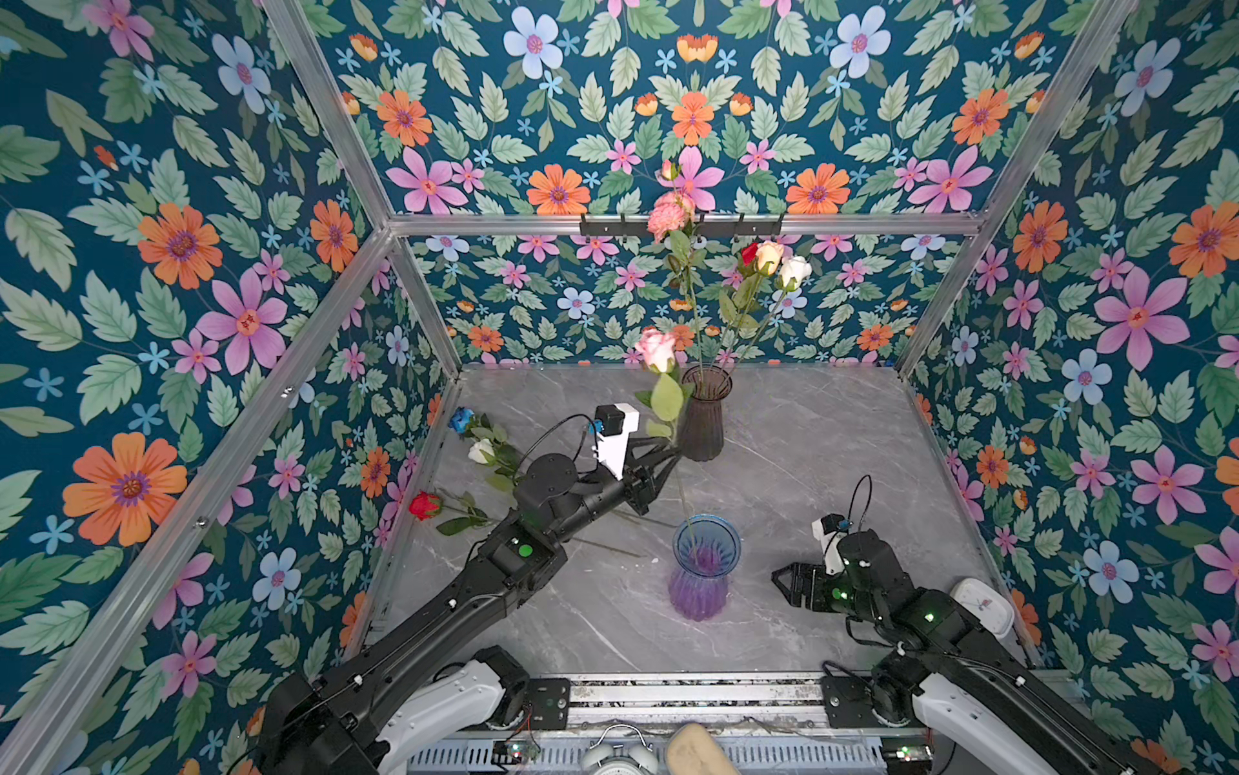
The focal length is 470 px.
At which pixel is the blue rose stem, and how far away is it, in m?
(463, 421), 1.057 m
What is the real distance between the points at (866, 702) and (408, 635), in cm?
68.4
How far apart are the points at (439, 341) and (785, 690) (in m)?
1.046
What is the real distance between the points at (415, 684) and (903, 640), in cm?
54.0
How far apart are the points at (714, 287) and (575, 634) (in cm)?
77.8
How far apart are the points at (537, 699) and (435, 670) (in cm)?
35.7
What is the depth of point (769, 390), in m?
1.180
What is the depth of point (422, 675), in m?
0.451
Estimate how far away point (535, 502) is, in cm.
50.5
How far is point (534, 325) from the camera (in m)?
1.160
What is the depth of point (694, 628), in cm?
82.7
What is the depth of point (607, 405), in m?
0.584
